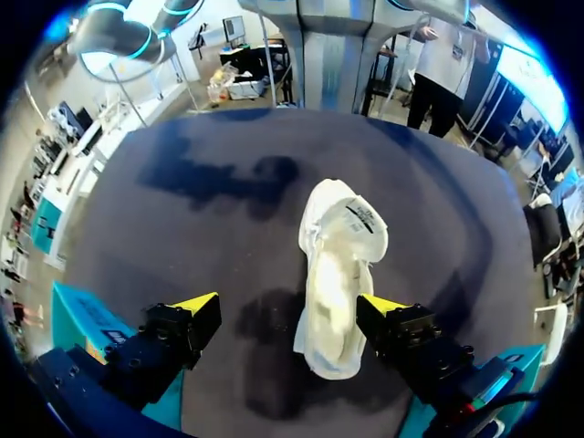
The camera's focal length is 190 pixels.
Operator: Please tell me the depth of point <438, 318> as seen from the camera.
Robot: ~23.5 cm
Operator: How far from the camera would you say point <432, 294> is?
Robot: ~25.7 cm
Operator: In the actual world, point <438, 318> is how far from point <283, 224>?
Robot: ~33.7 cm
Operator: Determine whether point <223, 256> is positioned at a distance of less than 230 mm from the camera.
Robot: No
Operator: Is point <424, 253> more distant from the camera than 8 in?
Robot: Yes
